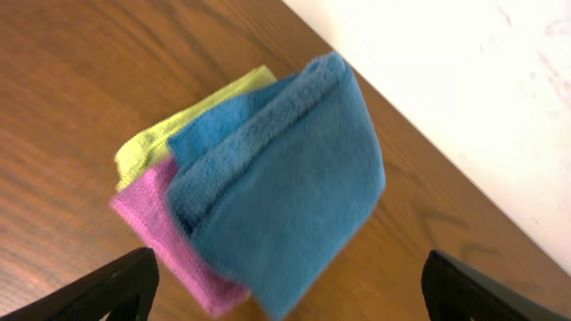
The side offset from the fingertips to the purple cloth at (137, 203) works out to eight centimetres left.
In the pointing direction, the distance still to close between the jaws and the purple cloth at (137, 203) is six centimetres.
